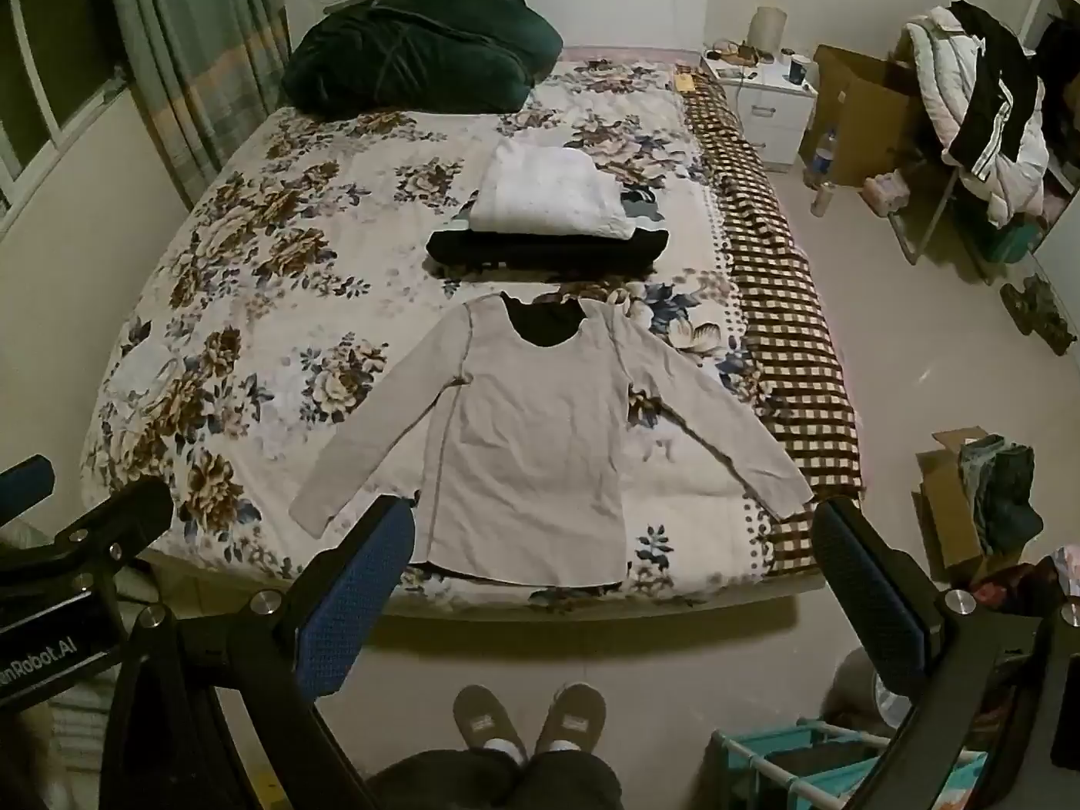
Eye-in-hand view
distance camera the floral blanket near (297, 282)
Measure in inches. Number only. 36.7
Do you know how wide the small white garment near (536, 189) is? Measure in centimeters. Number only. 27.0
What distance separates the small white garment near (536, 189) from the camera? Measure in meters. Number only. 0.853
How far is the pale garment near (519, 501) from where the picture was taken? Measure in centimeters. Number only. 71.2
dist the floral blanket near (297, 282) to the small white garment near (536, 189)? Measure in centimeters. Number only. 61.6
